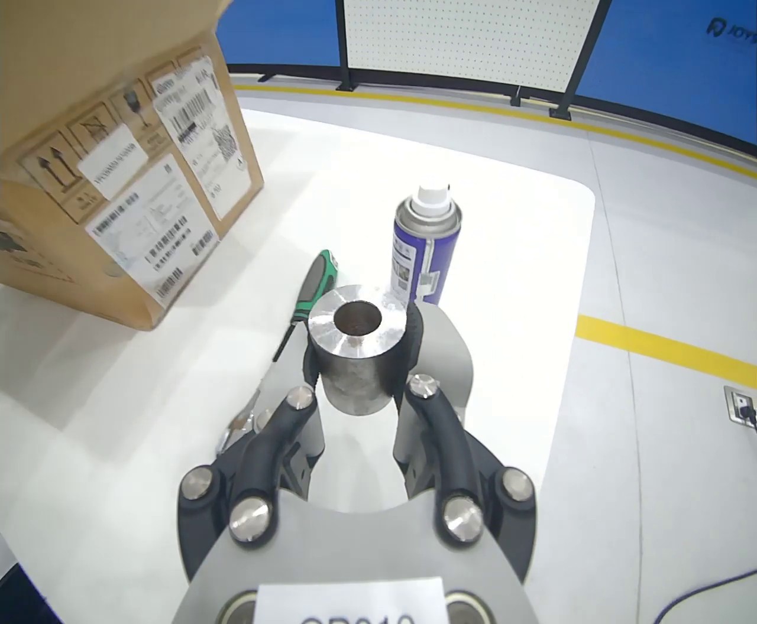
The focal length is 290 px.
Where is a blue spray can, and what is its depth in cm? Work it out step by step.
Position in the image: (424, 248)
Edges: (392, 238), (455, 245)
Apparent span = √((455 − 392)² + (245 − 238)²) = 63 px
True span ≈ 4.1 cm
Distance from the camera = focal length × true span / apparent span = 290 × 4.1 / 63 = 18.9 cm
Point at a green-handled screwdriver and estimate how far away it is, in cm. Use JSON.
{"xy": [313, 283], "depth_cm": 24.0}
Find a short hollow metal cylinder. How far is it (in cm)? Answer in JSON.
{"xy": [355, 371], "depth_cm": 10.2}
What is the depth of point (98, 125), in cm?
17.4
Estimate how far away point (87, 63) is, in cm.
14.8
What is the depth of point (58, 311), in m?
0.28
